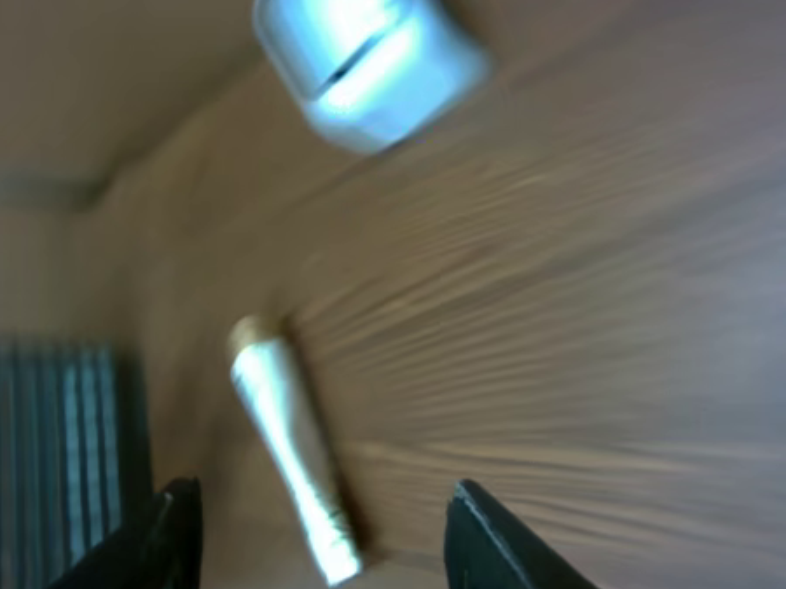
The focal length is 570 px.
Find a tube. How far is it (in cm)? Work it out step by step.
Pixel: (264, 366)
Endpoints: (273, 459), (323, 439)
Apparent size = sqrt((323 - 273)**2 + (459 - 439)**2) = 54 px
Real size ~ 4.3 cm
Distance = focal length * real size / apparent size = 570 * 4.3 / 54 = 45.4 cm
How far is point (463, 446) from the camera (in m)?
0.354
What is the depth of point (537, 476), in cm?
31.7
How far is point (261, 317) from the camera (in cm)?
53.2
